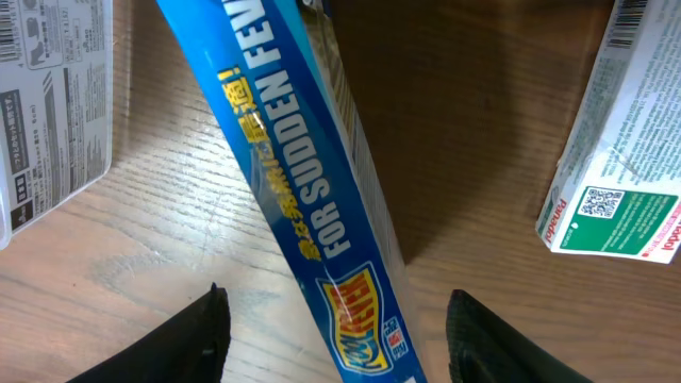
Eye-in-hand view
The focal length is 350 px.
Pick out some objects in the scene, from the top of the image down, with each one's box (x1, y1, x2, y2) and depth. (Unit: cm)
- white and green box: [536, 0, 681, 263]; 14.1 cm
- white plastic container: [0, 0, 114, 249]; 12.6 cm
- blue box: [159, 0, 426, 383]; 5.9 cm

